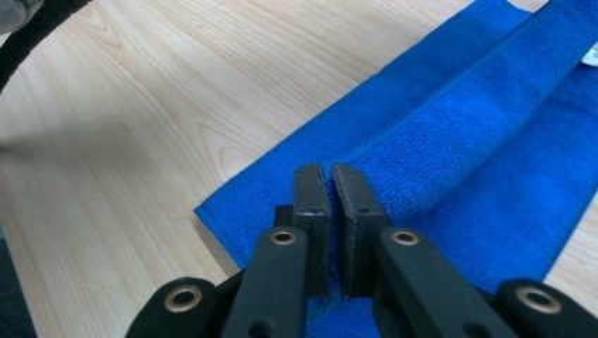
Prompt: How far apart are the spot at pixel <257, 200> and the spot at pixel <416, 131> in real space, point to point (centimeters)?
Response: ~9.1 cm

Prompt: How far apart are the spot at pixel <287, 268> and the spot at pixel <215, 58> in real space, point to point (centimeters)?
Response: ~24.4 cm

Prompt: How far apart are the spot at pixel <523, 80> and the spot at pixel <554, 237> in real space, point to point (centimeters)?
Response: ~8.5 cm

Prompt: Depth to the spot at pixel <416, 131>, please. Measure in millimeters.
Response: ~140 mm

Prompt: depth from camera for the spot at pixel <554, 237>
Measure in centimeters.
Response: ~15.7 cm

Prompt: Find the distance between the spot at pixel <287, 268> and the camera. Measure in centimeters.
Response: ~5.9 cm

